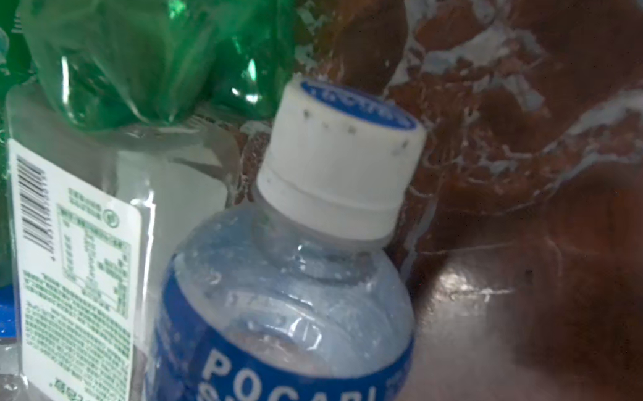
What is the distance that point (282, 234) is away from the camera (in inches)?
3.48

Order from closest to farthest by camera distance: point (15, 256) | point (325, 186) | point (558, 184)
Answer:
point (325, 186), point (558, 184), point (15, 256)

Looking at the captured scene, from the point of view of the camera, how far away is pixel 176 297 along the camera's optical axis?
0.087 meters

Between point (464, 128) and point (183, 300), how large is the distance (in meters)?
0.078

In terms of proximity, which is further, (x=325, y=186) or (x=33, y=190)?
(x=33, y=190)

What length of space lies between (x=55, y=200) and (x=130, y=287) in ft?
0.104

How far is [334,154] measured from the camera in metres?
0.079

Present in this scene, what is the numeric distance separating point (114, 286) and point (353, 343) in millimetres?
75

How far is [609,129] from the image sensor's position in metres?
0.097

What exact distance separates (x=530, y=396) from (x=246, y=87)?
0.112 m

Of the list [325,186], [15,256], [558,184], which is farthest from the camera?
[15,256]

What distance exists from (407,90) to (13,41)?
11.9cm

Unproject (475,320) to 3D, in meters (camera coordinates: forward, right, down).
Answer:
(0.120, 0.044, 0.033)

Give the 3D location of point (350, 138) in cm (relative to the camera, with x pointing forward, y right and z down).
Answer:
(7.8, 0.5, -1.0)

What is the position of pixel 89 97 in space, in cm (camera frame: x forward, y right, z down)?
(9.6, -5.4, -2.2)

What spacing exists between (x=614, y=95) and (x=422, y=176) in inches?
1.75

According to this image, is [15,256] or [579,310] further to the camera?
[15,256]

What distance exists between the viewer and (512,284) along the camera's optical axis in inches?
4.47

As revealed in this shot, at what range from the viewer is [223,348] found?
0.266 feet

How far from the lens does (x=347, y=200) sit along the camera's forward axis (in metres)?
0.082

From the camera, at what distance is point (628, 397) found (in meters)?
0.109

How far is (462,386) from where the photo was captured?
127mm

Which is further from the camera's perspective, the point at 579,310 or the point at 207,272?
the point at 579,310
